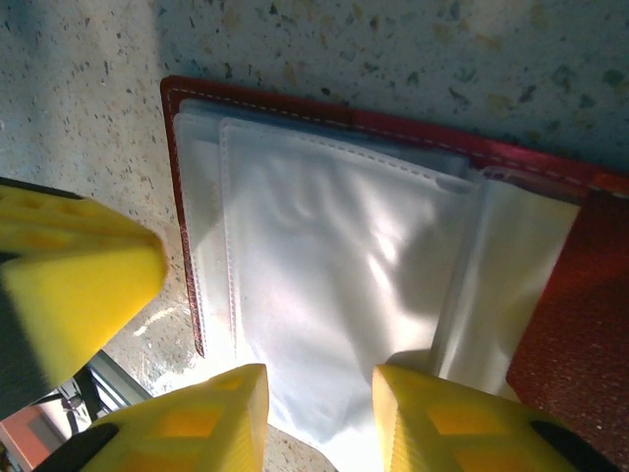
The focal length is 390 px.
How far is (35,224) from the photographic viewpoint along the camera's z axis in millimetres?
100

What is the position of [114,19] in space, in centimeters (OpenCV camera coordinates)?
(-6.0, -6.6, 11.4)

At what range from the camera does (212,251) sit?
0.122 m

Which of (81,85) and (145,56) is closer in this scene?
(145,56)

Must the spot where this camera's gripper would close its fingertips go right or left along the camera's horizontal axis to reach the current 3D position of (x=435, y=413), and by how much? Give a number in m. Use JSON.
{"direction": "right", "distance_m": 0.020}

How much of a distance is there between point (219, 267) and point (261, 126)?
0.052m

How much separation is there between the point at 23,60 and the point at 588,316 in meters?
0.214

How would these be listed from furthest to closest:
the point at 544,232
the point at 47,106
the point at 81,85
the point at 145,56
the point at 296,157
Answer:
the point at 47,106
the point at 81,85
the point at 145,56
the point at 296,157
the point at 544,232

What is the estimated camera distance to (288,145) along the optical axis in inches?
3.38

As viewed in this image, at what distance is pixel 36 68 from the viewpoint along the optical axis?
15.6cm

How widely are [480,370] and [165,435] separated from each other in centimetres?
6.4

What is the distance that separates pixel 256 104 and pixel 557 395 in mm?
89

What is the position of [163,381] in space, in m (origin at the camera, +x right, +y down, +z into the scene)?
(-0.084, 0.078, 0.210)

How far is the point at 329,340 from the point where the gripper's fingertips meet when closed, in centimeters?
1.3

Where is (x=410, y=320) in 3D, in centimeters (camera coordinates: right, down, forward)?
(2.1, 1.8, 8.5)

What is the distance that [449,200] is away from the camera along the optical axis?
7.0 cm

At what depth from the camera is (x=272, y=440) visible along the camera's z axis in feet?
0.515

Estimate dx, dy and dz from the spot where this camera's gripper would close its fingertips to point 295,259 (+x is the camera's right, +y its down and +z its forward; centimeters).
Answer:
(-0.7, -3.0, 0.6)

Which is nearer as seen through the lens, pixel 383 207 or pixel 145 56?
pixel 383 207

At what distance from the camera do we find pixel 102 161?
0.502ft

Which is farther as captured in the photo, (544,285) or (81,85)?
(81,85)

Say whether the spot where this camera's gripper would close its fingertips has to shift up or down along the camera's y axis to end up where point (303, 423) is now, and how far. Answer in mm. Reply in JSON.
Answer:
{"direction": "down", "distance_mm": 26}

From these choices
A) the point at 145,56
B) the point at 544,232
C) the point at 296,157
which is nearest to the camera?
the point at 544,232

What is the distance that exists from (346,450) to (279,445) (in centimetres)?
4.7

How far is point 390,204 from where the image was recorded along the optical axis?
0.076 m

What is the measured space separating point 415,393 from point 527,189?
0.042 meters

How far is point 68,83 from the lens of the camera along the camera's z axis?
0.145 meters
